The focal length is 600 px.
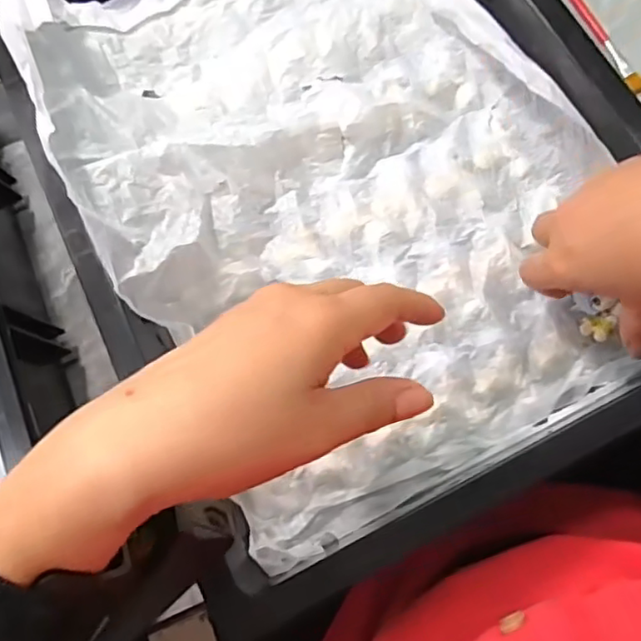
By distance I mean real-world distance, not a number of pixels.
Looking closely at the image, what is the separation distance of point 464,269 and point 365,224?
0.068 m

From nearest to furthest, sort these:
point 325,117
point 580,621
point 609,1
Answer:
point 580,621
point 325,117
point 609,1

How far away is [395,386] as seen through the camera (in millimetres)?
234

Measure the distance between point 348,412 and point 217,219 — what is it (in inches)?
7.60

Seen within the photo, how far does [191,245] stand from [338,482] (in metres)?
0.158

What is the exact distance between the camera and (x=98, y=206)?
1.111 ft

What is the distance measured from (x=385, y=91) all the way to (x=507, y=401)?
8.37 inches

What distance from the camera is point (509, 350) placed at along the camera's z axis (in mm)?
338

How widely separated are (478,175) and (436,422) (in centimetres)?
15.9

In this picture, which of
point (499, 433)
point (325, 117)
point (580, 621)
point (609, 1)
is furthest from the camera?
point (609, 1)

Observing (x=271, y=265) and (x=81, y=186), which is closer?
(x=81, y=186)

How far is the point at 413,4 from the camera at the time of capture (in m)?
0.402

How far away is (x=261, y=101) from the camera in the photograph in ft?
1.308

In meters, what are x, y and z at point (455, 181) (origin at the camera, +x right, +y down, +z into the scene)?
(0.087, -0.088, 0.370)

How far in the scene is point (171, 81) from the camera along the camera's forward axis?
0.413 m

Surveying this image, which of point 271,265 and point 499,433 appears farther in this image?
point 271,265

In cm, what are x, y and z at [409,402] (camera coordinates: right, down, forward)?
(3.6, 3.2, 23.5)

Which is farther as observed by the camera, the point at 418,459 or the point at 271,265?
the point at 271,265

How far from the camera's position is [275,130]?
1.204ft

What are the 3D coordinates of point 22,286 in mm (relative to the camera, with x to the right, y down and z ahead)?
(-206, -24, 440)

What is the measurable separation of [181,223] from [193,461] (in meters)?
0.198

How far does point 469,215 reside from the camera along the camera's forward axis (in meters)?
0.364

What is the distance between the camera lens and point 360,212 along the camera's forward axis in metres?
0.377
